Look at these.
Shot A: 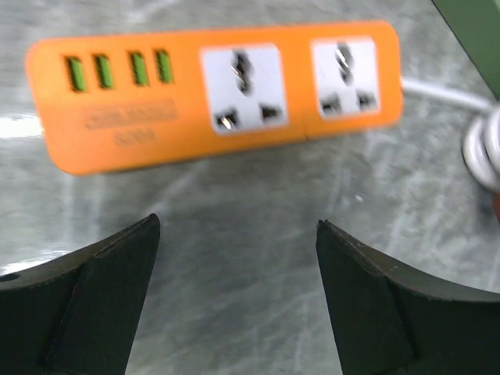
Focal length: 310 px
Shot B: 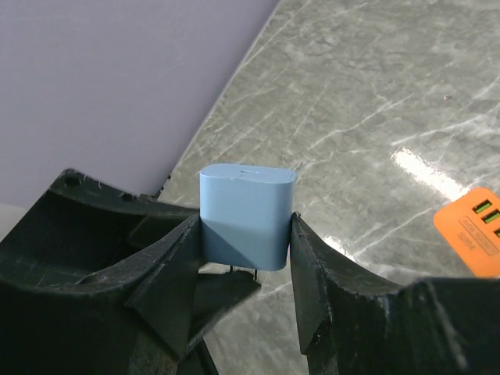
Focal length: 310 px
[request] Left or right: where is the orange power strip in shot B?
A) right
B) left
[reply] A)
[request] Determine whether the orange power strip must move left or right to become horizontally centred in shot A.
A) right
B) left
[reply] A)
